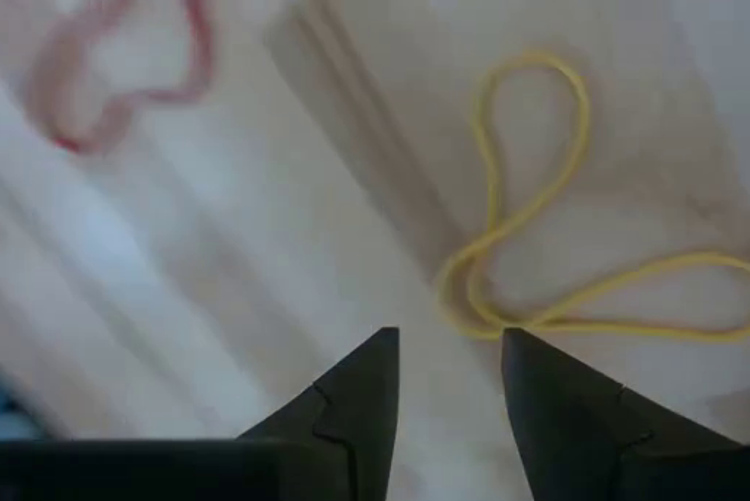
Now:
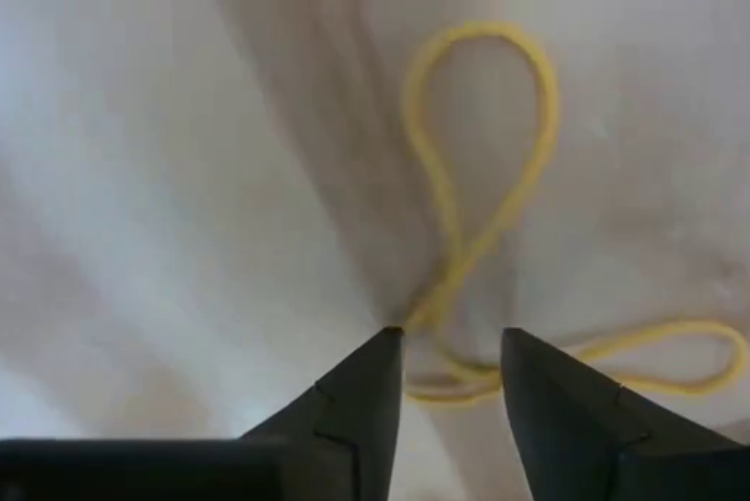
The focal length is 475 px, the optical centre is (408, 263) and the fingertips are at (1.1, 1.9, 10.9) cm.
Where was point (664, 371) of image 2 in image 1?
[685, 319]
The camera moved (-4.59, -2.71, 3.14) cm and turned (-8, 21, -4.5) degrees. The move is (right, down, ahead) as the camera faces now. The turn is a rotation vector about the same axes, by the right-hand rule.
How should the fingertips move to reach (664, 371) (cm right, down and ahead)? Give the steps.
In image 1: (685, 319)
Lens distortion: small
With the camera's turn undone = (685, 319) rotated by (8, -21, 4.5) degrees = (482, 261)
Shift in x = 482 - 664 = -182 px
Pixels from centre = 482 - 408 = 74 px
Depth = (focal length · move right - pixels from centre · move ahead) / shift = (475 · (-4.59) - 74 · 3.14) / (-182) = (-2180.25 - 232.36) / (-182) = -2412.61 / (-182) = 13.3 cm
Right of the camera = (x - centre x) · depth / focal length = (664 - 408) · 13.3 / 475 = 7.2 cm
Down from the camera = (y - centre y) · depth / focal length = (371 - 263) · 13.3 / 475 = 3.0 cm
From the fingertips = (right, down, depth) - fingertips = (7.2, 3.0, 13.3) - (1.1, 1.9, 10.9) = (6.1, 1.1, 2.4) cm
Between the fingers? no
